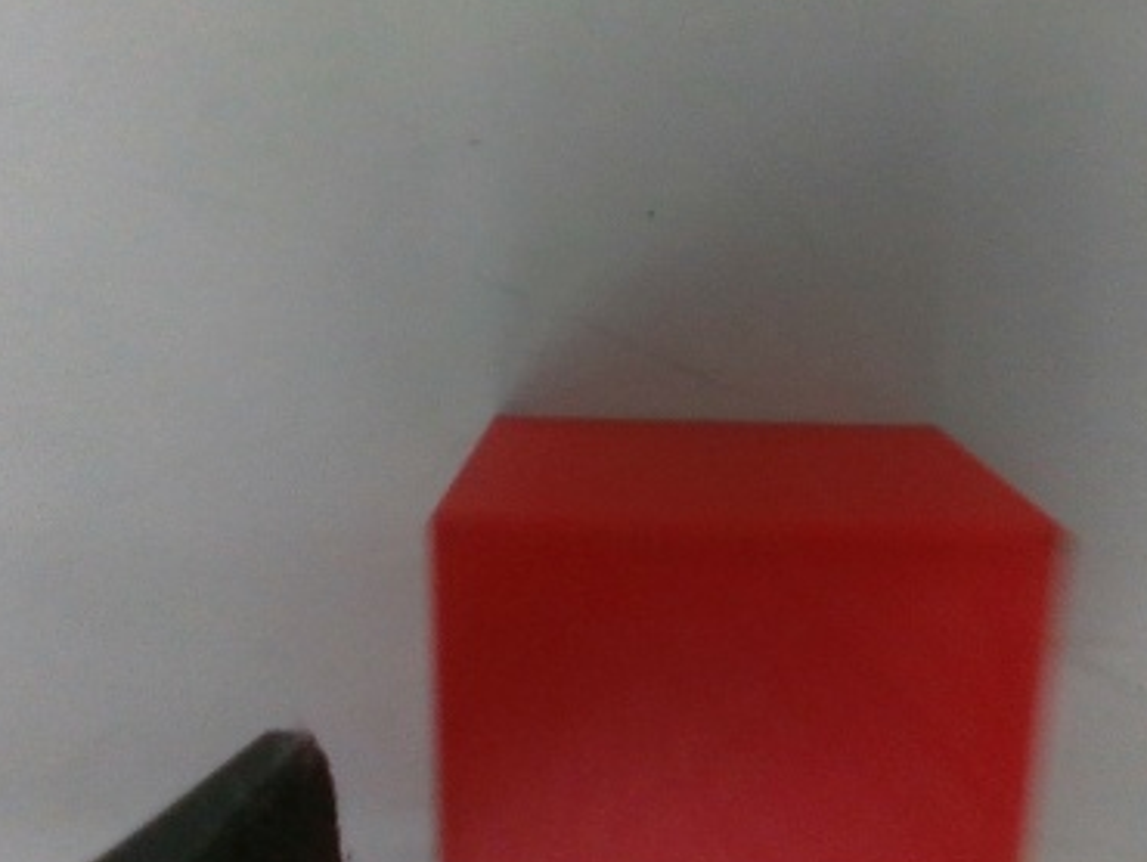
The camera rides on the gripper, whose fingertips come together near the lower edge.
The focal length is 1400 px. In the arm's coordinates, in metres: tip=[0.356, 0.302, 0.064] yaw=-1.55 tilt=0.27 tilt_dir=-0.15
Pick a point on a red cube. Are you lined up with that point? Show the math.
Red cube: pixel (742, 699)
Going straight down, the gripper lands at: (744, 853)
Gap right in the image: about -0.001 m
Gap up in the image: about 0.016 m
Image right, in the arm's axes = (cos(yaw), sin(yaw)) = (cos(-1.55), sin(-1.55)) = (0.021, -1.000)
Image up, in the arm's axes = (-sin(yaw), cos(yaw)) = (1.000, 0.021)
Move = gap right * image right + gap up * image up = -0.001 * (0.021, -1.000) + 0.016 * (1.000, 0.021) = (0.016, 0.001) m
New position = tip + move = (0.356, 0.302) + (0.016, 0.001) = (0.372, 0.303) m
Distance to move = sqrt(0.016^2 + 0.001^2) = 0.016 m
Lined up (within 0.02 m)? 0.016 < 0.02, so yes
